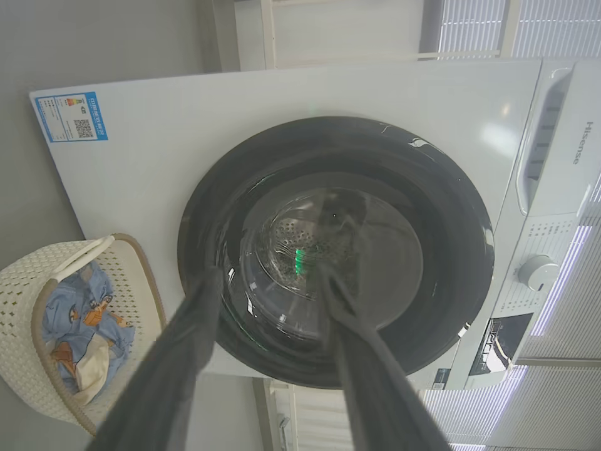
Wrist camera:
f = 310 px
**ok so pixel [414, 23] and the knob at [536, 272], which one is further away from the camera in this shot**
pixel [414, 23]

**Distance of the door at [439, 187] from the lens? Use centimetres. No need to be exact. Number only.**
41

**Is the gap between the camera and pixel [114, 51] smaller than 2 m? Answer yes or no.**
Yes

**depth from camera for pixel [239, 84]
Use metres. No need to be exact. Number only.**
0.40

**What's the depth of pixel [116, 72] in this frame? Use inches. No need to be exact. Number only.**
26

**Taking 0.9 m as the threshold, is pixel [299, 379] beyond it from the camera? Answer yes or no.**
No

